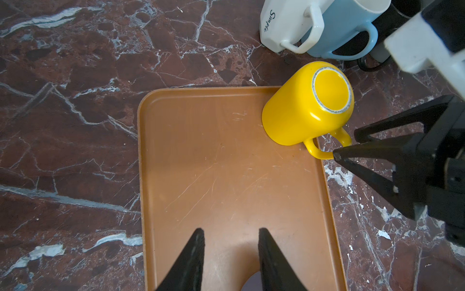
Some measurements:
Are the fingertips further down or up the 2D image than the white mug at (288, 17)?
down

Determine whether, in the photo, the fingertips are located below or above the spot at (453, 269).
above

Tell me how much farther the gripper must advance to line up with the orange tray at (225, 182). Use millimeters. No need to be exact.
127

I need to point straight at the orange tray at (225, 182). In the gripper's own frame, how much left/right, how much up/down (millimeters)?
7 left, then 63 down

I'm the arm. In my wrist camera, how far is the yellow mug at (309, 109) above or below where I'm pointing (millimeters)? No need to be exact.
41 up

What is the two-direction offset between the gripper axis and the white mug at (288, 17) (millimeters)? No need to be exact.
80 right, then 133 up

